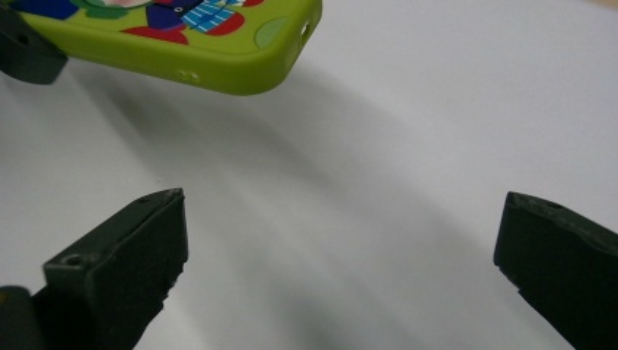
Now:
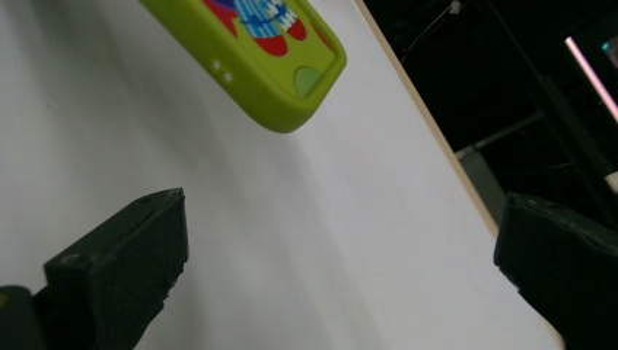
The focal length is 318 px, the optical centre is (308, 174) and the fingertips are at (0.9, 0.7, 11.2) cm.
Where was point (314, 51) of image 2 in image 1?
[277, 3]
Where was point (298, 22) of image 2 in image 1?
out of view
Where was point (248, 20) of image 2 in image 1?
[198, 23]
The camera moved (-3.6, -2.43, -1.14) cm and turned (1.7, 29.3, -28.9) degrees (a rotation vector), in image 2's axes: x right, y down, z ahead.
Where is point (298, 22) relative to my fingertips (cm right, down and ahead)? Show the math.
In image 1: out of view, so can't triangulate
Depth by eye: about 12.5 cm
Right of the camera = (x - centre x) * depth / focal length = (298 - 308) * 12.5 / 318 = -0.4 cm
Down from the camera = (y - centre y) * depth / focal length = (22 - 174) * 12.5 / 318 = -6.0 cm
Offset = (right, down, depth) - fingertips = (-0.4, -6.0, 12.5) - (0.9, 0.7, 11.2) = (-1.3, -6.7, 1.3) cm
If I closed now, would that point be between the fingertips? no
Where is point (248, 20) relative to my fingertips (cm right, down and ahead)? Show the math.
In image 1: (198, 23)
Lens distortion: small
Corrected for the turn = (198, 23) rotated by (-1.7, -29.3, 28.9) degrees = (98, -99)
Parallax in x = 98 - 248 = -150 px
Pixels from centre = 98 - 308 = -210 px
Depth = (focal length * move right - pixels from centre * move ahead) / parallax = (318 * (-3.6) - (-210) * (-1.14)) / (-150) = (-1144.8 - 239.4) / (-150) = -1384.2 / (-150) = 9.2 cm
Right of the camera = (x - centre x) * depth / focal length = (248 - 308) * 9.2 / 318 = -1.7 cm
Down from the camera = (y - centre y) * depth / focal length = (20 - 174) * 9.2 / 318 = -4.5 cm
Offset = (right, down, depth) - fingertips = (-1.7, -4.5, 9.2) - (0.9, 0.7, 11.2) = (-2.6, -5.2, -2.0) cm
If I closed now, would that point be between the fingertips? no
